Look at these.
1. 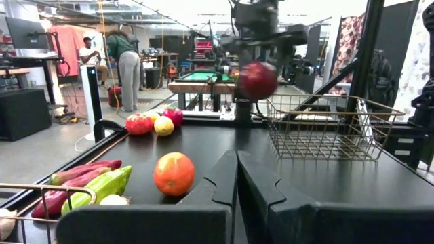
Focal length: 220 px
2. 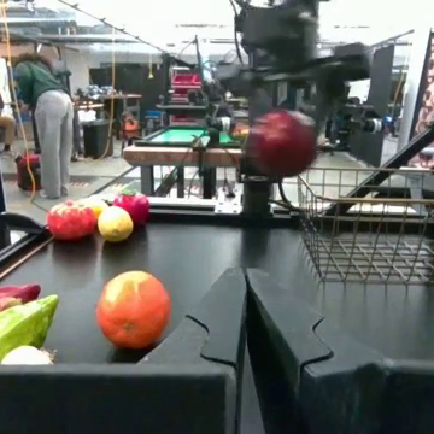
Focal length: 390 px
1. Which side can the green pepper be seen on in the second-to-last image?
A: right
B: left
B
